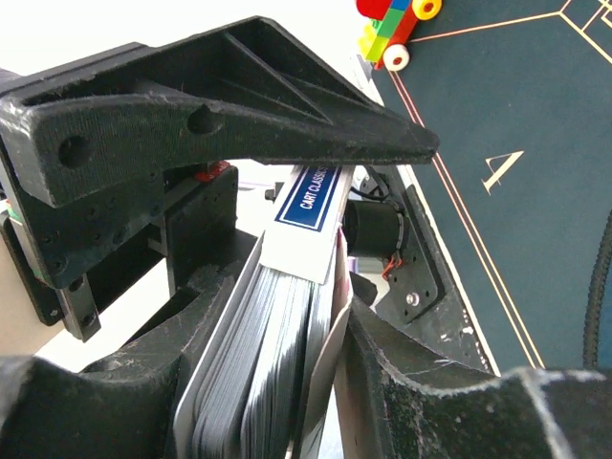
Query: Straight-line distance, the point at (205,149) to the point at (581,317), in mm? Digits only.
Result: 270
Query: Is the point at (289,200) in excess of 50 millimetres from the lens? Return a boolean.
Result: True
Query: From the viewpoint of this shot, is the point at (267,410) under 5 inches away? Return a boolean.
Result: True
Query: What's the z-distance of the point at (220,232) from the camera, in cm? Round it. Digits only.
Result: 20
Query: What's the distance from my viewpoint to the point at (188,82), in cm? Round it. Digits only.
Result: 13
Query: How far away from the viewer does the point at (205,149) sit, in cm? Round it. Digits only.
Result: 11
